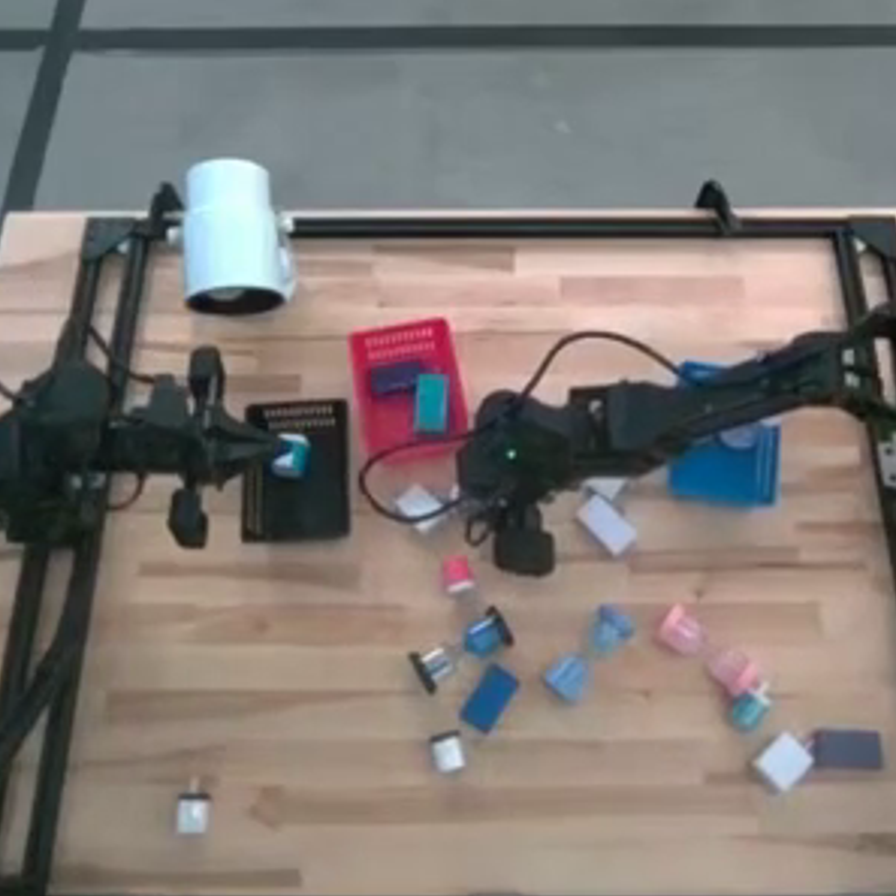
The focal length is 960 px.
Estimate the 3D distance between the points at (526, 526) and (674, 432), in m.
0.204
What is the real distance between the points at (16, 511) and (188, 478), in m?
0.173
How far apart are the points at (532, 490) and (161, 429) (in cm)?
35.1
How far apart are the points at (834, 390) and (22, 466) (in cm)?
68.1
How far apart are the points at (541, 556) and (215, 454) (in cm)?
32.6
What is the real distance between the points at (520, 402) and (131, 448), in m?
0.351
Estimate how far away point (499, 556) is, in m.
0.927
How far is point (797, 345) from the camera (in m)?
0.726
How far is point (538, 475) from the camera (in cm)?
91.8
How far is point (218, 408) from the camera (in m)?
0.890
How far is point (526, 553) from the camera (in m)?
0.930
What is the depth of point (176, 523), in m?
0.832
